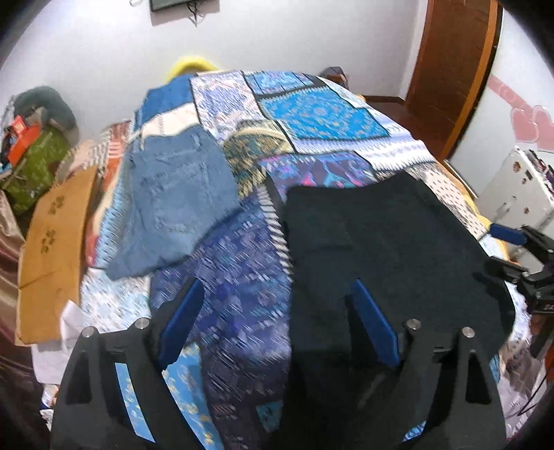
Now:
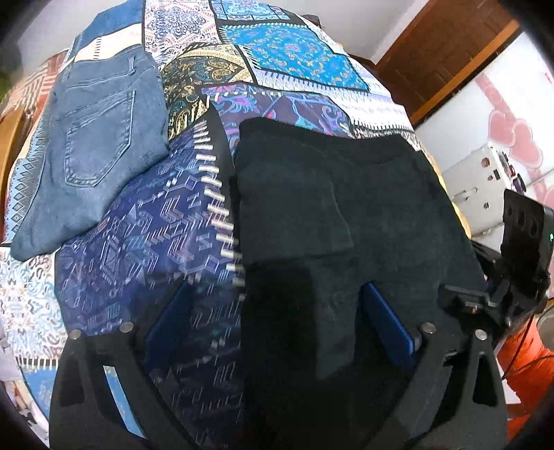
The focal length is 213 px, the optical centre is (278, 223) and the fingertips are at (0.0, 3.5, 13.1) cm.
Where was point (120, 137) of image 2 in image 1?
[202, 198]
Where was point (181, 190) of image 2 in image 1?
[255, 230]
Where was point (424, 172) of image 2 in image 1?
[424, 197]
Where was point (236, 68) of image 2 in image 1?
[279, 142]
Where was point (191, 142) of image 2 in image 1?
[257, 200]
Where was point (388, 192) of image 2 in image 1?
[392, 221]
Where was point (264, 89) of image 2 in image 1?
[303, 155]
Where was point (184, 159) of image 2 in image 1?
[254, 211]
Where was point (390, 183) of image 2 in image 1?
[394, 213]
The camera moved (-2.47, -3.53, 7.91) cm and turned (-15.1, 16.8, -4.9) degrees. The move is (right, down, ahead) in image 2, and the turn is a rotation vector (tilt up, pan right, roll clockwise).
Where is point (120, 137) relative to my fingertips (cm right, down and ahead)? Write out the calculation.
Same point in image 1: (202, 198)
Lens distortion: too large to triangulate
Depth ≈ 17.4 cm
Right of the camera ≈ -17.6 cm
Down from the camera ≈ -9.6 cm
From the fingertips = (right, down, depth) − fingertips = (-17.6, -9.6, 17.4) − (0.0, 3.5, 13.1) = (-17.6, -13.1, 4.3) cm
Between the fingers? no
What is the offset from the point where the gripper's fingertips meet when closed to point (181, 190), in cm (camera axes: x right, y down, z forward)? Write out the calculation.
Same point in image 1: (255, 230)
Lens distortion: too large to triangulate
Depth ≈ 13.0 cm
Right of the camera ≈ -6.4 cm
Down from the camera ≈ -2.2 cm
From the fingertips = (right, down, depth) − fingertips = (-6.4, -2.2, 13.0) − (0.0, 3.5, 13.1) = (-6.4, -5.7, -0.1) cm
Between the fingers? no
